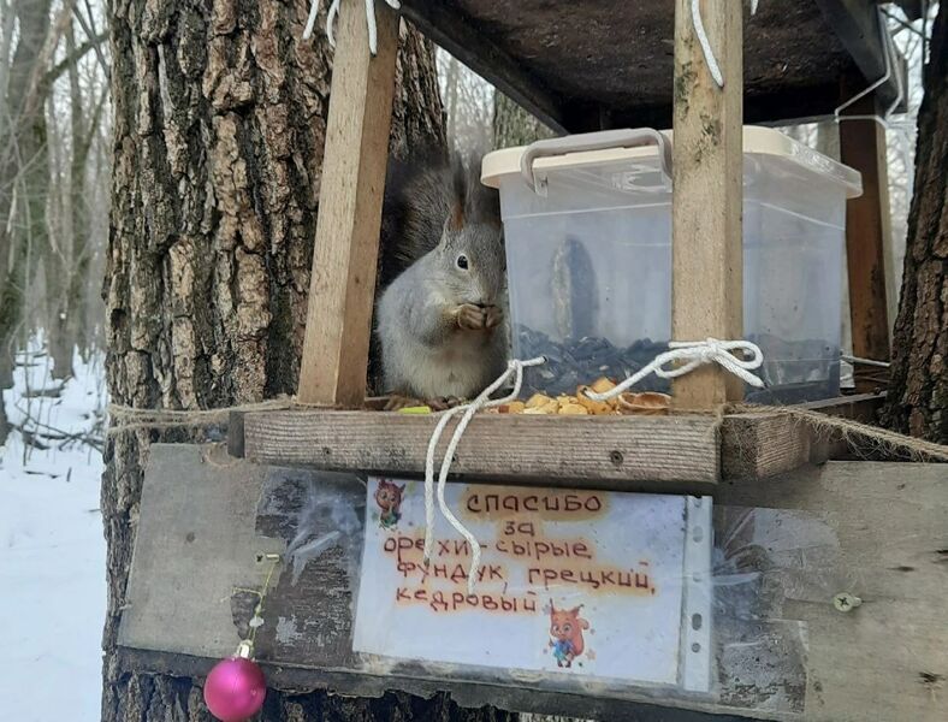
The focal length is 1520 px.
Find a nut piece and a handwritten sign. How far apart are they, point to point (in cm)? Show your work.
Nut piece: at (644, 403), depth ~ 103.1 cm
Handwritten sign: at (531, 581), depth ~ 110.1 cm
Offset in the image plane ~ 15.0 cm
Depth offset = 110.1 - 103.1 = 7.0 cm
Distance = sqrt(offset in the image plane**2 + depth offset**2) = sqrt(15.0**2 + 7.0**2) = 16.6 cm
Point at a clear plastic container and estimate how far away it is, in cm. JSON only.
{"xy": [627, 260], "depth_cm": 112.3}
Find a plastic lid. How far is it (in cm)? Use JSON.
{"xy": [752, 147], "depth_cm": 106.2}
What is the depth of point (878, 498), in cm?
103.3
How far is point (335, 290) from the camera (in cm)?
116.3
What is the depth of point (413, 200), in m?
1.425
